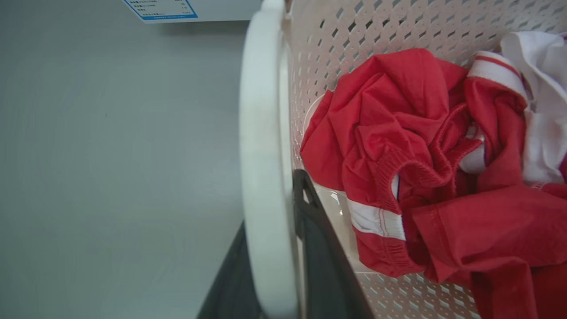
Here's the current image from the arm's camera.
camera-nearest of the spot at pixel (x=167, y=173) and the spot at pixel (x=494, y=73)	The spot at pixel (x=494, y=73).
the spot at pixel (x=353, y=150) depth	15.2 centimeters.
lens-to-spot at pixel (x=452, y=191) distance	14.9 centimeters.
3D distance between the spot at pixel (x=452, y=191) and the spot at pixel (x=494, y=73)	9.2 centimeters.
